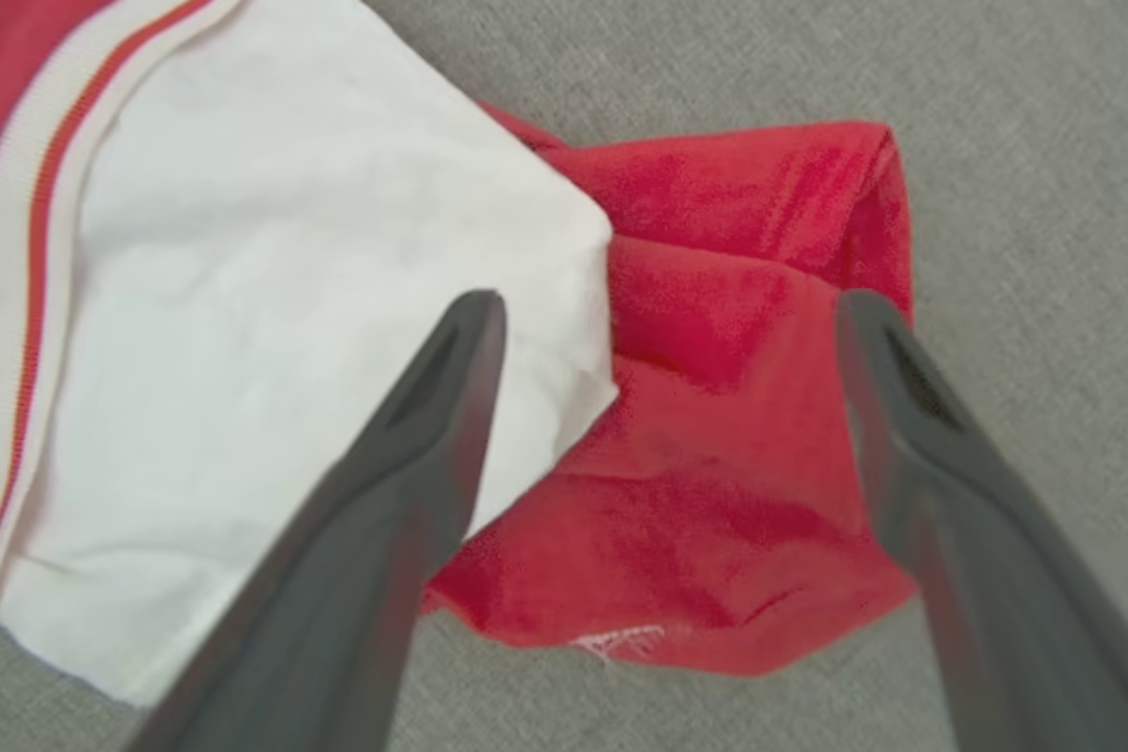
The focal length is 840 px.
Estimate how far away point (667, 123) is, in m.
0.211
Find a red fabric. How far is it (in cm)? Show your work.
Location: (684, 549)
Opposite edges: (668, 664), (681, 139)
Apparent span = sqrt((681 - 668)^2 + (664 - 139)^2) = 525 px
Physical span ≈ 12.2 cm
Distance = focal length * physical span / apparent span = 840 * 12.2 / 525 = 19.5 cm
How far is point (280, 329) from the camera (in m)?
0.162
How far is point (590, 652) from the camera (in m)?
0.203
